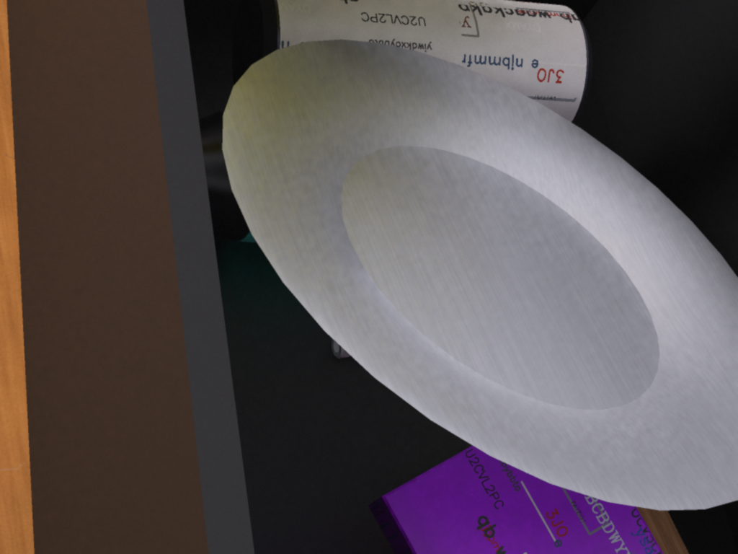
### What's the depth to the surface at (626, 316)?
47.1 centimetres.

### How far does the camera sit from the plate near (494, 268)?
45.2 centimetres.

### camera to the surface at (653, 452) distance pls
40.7 centimetres.

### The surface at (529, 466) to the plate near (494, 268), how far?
9.9 centimetres.

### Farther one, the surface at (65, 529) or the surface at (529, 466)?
The surface at (65, 529).

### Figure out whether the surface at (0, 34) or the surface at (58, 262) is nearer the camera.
The surface at (58, 262).

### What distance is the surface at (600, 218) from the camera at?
50.7 centimetres.

